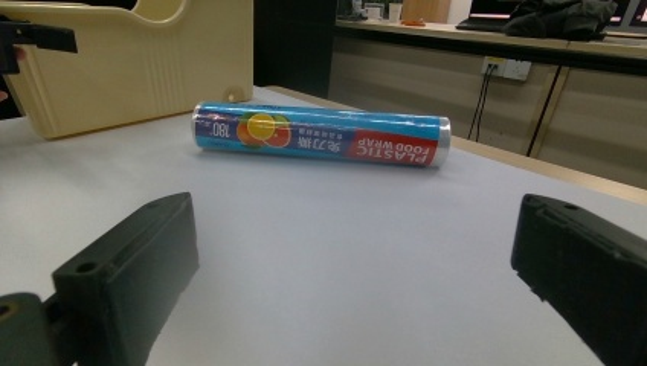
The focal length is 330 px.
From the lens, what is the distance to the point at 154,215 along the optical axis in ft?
0.247

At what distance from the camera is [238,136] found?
0.388 m

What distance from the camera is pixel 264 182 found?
0.353m

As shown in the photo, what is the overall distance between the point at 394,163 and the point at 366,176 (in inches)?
1.72

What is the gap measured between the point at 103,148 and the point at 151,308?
42.6 cm

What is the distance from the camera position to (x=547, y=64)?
1251mm

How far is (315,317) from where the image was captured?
8.16 inches

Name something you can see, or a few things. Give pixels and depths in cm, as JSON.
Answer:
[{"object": "wall", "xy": [435, 89], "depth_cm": 157.0}]

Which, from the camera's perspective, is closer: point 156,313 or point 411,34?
point 156,313

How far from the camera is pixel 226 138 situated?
0.390 metres

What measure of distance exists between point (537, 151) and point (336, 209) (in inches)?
55.17

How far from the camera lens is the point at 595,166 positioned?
1.265m

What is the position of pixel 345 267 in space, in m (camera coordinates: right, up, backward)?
(0.017, -0.062, -0.246)

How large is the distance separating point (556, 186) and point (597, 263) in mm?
352

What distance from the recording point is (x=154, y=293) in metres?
0.070

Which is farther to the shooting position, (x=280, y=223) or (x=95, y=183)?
(x=95, y=183)

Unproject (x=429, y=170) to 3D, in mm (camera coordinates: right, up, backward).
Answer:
(126, 16, -387)

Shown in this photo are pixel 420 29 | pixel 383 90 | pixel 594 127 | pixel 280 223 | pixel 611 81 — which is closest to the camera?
pixel 280 223
